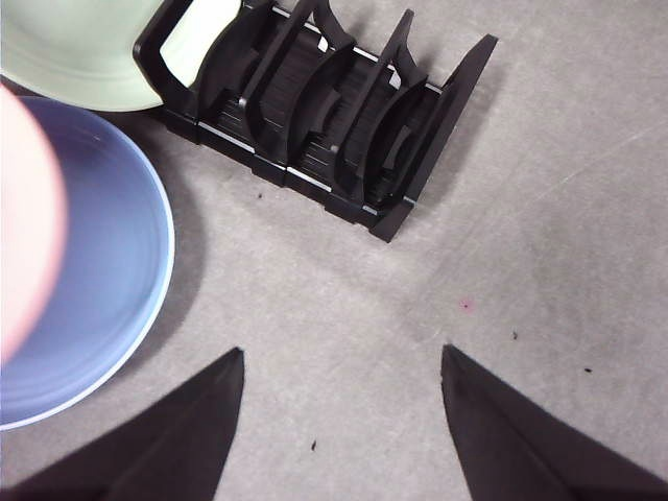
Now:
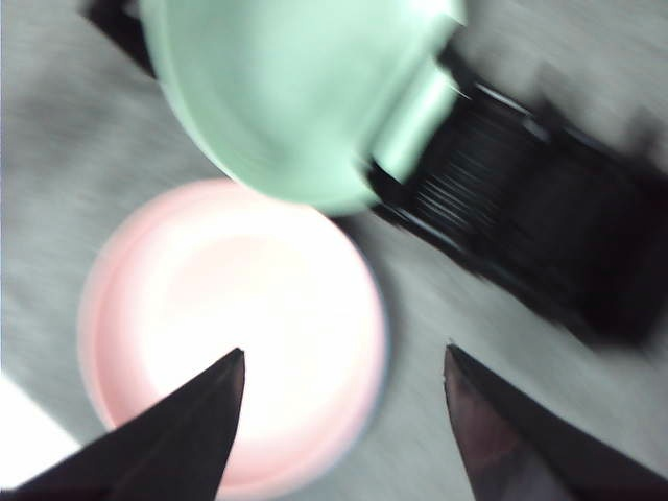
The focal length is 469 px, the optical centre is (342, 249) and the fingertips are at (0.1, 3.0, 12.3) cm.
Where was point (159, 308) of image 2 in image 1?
out of view
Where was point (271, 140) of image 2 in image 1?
[41, 36]
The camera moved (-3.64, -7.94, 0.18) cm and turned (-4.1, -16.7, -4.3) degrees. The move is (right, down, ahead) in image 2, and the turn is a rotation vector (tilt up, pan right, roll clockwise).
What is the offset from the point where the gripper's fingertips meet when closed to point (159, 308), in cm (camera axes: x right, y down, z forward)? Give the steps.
Same point in image 1: out of view, so can't triangulate
Depth: about 34.7 cm
Right of the camera = (x - centre x) * depth / focal length = (159 - 342) * 34.7 / 469 = -13.5 cm
Down from the camera = (y - centre y) * depth / focal length = (308 - 249) * 34.7 / 469 = 4.4 cm
Offset = (right, down, depth) - fingertips = (-13.5, 4.4, 34.7) - (0.1, 3.0, 12.3) = (-13.6, 1.4, 22.4) cm
Between the fingers? no
